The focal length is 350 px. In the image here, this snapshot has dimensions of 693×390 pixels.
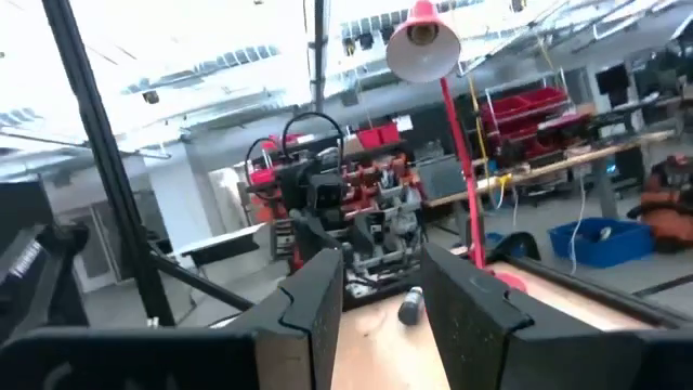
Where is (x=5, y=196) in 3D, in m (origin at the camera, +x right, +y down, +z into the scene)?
(-2.233, -0.011, 2.255)

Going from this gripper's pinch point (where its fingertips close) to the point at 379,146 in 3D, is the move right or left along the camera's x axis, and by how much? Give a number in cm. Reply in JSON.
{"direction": "right", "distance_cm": 20.7}

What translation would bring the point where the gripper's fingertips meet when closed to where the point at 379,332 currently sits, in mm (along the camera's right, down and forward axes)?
(44, 212, 491)

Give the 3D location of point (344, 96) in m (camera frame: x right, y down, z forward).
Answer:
(-0.043, -1.457, 5.021)

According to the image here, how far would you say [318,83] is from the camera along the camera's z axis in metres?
4.82

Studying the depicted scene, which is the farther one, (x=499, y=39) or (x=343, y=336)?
(x=499, y=39)

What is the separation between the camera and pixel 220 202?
208.43 inches

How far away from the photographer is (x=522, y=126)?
451.4cm

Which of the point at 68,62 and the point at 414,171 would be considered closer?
the point at 68,62

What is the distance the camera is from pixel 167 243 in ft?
17.00

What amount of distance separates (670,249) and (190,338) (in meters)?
3.26

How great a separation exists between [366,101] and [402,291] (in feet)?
14.93

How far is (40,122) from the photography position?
4.39m

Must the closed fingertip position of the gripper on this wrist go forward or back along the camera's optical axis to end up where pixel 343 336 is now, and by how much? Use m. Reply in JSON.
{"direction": "forward", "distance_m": 0.512}

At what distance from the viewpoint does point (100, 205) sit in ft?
15.71

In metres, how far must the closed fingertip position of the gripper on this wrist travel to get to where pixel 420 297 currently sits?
0.56

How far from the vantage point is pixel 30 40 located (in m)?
3.31

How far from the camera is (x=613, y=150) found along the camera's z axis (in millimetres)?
2413

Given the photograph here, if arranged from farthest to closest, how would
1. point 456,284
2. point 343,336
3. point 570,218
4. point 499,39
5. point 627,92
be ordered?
point 499,39
point 627,92
point 570,218
point 343,336
point 456,284

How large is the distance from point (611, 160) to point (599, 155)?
1.33 m

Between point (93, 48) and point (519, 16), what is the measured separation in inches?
208.19

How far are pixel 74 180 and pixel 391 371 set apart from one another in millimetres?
5715

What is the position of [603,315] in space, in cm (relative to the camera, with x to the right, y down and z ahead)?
(34.1, 15.6, 45.9)

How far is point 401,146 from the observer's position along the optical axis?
243.8cm

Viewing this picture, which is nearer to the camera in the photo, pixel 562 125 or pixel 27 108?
pixel 562 125

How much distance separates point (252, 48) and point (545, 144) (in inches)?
140.81

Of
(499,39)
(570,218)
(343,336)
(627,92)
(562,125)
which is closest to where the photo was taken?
(343,336)
